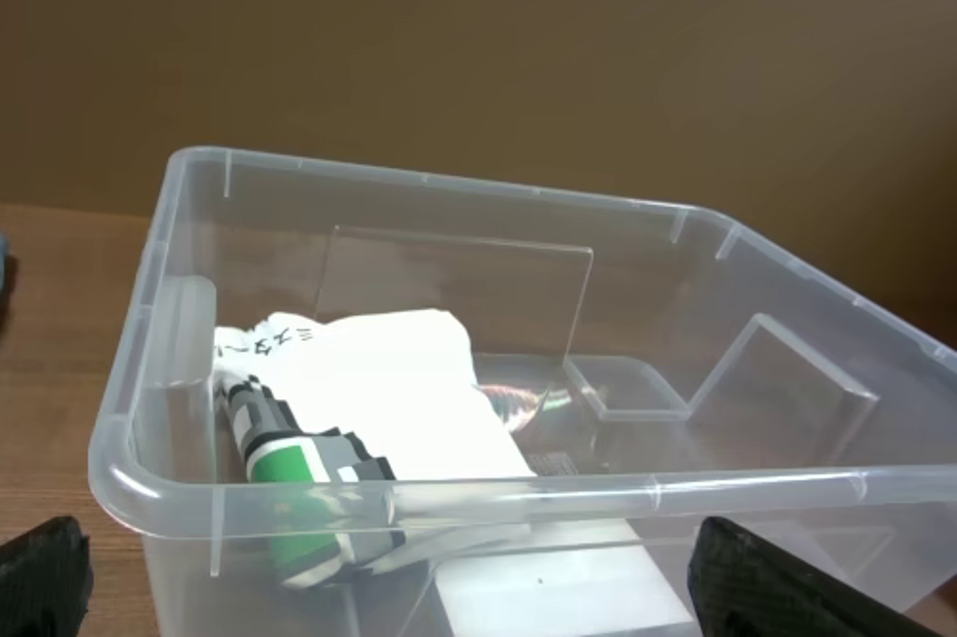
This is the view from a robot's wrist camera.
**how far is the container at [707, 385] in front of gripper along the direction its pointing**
30.8 centimetres

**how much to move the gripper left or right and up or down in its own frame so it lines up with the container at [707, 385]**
22.1 centimetres to the right, then 15.8 centimetres down

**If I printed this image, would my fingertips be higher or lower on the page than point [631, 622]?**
higher

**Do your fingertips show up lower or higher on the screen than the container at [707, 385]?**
lower

